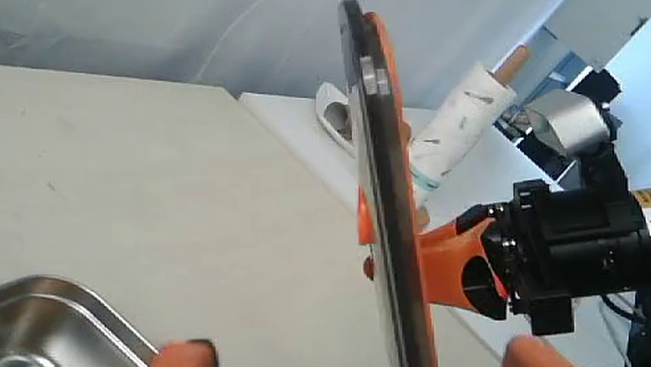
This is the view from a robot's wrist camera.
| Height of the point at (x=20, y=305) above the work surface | 4.9 cm. |
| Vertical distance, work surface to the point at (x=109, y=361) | 3.5 cm. |
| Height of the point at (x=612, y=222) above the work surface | 31.4 cm. |
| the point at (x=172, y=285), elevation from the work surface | 0.0 cm. |
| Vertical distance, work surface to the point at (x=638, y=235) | 31.7 cm. |
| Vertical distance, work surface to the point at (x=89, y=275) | 0.0 cm. |
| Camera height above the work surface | 36.8 cm. |
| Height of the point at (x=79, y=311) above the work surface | 5.2 cm. |
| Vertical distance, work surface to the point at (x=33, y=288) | 5.8 cm. |
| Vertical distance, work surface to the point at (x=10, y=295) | 5.7 cm. |
